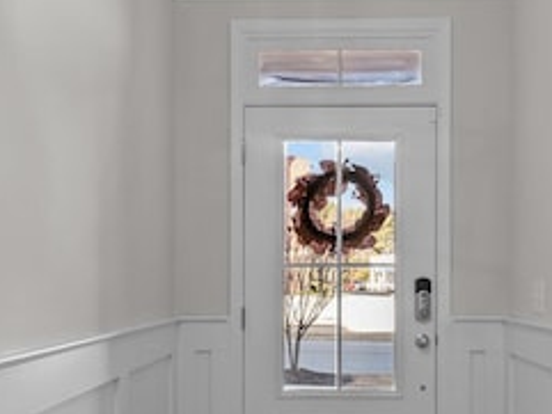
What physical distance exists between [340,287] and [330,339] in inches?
9.7

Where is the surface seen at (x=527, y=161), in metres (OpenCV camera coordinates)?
(1.04, -0.19, 3.60)

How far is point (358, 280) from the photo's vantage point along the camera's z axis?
4.01 m

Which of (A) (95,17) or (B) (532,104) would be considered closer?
(A) (95,17)

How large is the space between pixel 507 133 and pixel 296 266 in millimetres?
1131

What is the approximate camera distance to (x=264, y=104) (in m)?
4.09

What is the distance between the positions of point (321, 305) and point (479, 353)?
0.75 m

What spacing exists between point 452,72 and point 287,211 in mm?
984

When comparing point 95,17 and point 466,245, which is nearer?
point 95,17

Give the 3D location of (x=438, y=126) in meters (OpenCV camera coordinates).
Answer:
(0.74, -0.36, 4.01)

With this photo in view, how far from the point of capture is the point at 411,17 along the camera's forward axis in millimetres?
4061

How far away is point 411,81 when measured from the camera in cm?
408

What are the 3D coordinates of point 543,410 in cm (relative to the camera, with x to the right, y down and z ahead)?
(100, 76, 320)

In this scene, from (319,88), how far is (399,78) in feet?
1.22

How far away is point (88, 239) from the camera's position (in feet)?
8.41

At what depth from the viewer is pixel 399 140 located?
4.04 m

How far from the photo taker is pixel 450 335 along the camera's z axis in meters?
3.94

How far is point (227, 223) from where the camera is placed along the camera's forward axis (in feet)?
13.3

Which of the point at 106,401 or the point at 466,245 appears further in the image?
the point at 466,245

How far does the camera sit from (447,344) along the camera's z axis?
393 cm

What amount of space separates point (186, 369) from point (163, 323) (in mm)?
444
